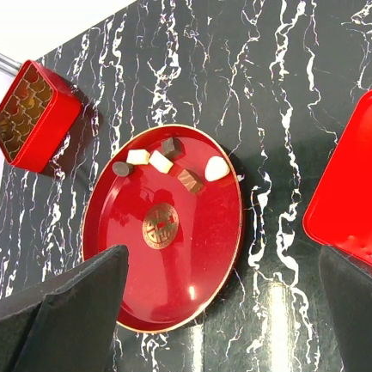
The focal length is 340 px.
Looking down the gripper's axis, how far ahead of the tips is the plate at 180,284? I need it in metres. approximately 0.140 meters
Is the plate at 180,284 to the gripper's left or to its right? left
